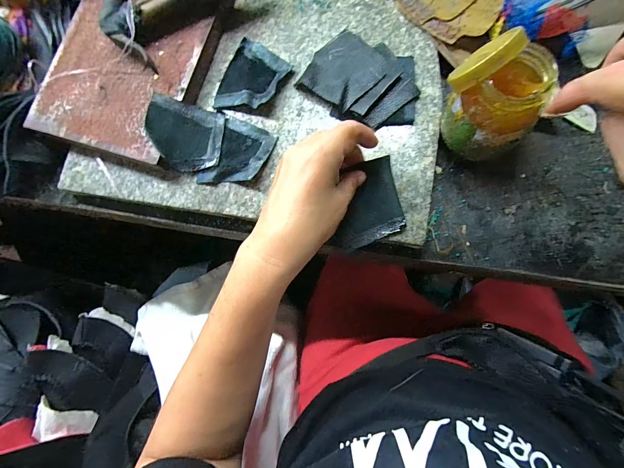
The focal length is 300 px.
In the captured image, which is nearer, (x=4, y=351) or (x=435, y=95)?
(x=435, y=95)

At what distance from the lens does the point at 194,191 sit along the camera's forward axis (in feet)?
1.05

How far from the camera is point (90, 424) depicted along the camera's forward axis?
44.4 cm

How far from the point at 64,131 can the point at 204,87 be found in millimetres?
160

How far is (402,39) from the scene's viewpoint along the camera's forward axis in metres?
0.32

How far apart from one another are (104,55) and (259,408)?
1.606 feet

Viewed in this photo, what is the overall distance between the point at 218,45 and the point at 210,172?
0.16m

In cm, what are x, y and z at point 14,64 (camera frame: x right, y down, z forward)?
(-37.0, -21.1, 37.5)

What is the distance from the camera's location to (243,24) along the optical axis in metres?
0.35

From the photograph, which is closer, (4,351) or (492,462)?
(492,462)

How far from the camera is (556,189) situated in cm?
28.3

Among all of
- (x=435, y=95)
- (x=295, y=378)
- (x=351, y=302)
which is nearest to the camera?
(x=435, y=95)

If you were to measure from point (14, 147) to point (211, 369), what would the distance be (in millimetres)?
341

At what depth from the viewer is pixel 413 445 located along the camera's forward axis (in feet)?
0.72

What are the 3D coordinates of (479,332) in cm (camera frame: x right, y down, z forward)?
(19.1, 11.2, 34.3)

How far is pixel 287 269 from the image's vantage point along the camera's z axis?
220 mm

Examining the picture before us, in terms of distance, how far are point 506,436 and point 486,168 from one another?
23.1cm

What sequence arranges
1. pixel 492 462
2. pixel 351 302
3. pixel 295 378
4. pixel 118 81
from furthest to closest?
pixel 351 302
pixel 295 378
pixel 118 81
pixel 492 462

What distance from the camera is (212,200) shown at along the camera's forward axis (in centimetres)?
31.4

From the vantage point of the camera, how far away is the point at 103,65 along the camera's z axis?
342 mm

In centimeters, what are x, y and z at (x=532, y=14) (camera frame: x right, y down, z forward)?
(21.1, -21.1, 29.0)

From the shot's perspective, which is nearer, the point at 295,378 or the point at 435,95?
the point at 435,95
